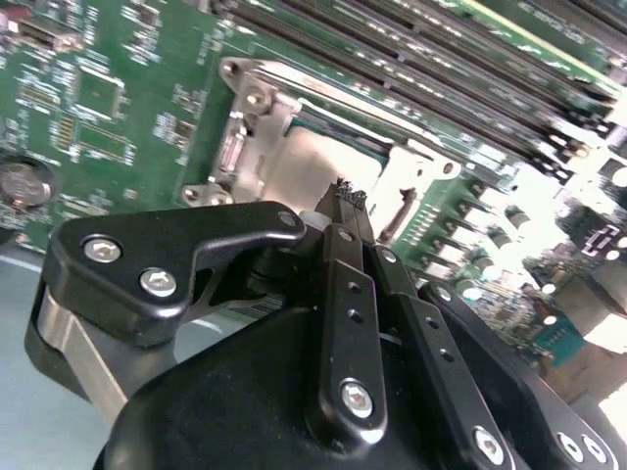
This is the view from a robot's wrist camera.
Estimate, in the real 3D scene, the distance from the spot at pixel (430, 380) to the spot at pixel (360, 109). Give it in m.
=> Approximately 0.10 m.
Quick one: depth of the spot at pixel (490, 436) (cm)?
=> Approximately 7 cm.
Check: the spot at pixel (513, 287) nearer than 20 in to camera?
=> Yes.
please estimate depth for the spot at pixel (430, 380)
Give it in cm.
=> Approximately 8 cm.
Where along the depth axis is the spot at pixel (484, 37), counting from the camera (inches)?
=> Approximately 5 in.
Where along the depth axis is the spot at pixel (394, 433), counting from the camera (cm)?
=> Approximately 7 cm.
